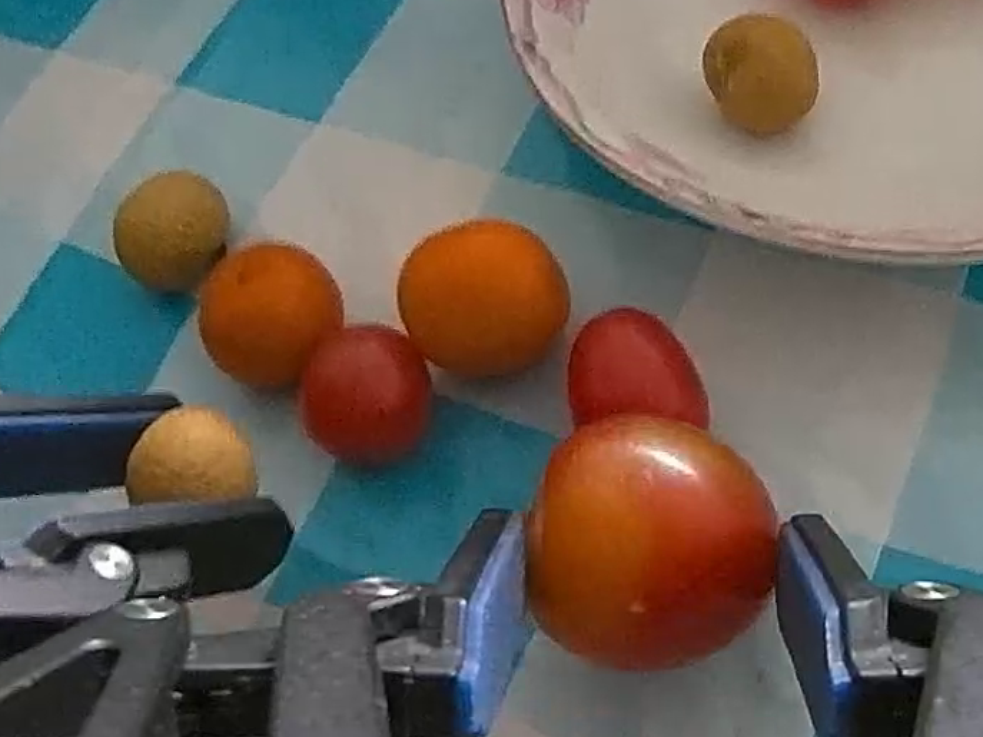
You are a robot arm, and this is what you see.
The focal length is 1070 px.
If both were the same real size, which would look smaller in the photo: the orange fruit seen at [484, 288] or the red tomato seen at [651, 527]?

the orange fruit

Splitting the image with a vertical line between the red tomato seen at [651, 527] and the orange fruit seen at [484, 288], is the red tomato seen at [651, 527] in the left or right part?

right

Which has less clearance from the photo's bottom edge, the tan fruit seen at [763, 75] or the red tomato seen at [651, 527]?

the red tomato

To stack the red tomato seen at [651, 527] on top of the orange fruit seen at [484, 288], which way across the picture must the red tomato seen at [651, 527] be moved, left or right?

left

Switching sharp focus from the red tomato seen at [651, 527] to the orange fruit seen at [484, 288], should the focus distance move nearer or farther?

farther

